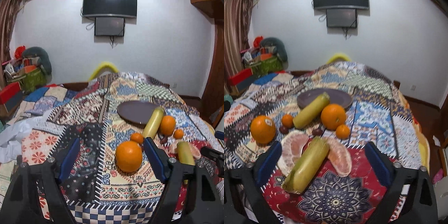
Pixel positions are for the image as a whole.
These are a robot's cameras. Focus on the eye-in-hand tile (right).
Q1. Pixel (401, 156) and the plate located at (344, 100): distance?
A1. 26 centimeters

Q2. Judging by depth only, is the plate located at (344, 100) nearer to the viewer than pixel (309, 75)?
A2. Yes

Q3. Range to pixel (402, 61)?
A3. 122 centimeters

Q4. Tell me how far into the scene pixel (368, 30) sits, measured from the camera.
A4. 107 centimeters

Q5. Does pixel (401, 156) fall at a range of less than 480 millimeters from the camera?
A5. Yes

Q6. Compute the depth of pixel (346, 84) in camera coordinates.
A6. 50 centimeters

